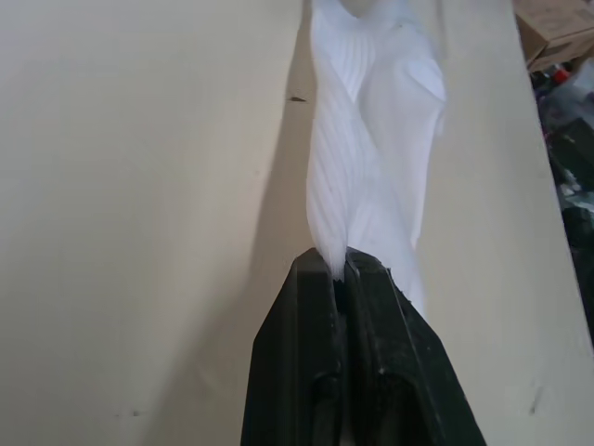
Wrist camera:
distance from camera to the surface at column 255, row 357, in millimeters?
around 62 mm
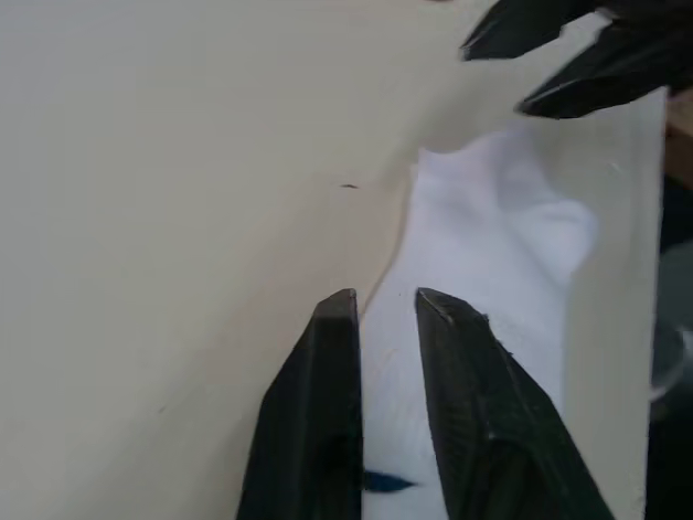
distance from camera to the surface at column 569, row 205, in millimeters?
around 240 mm
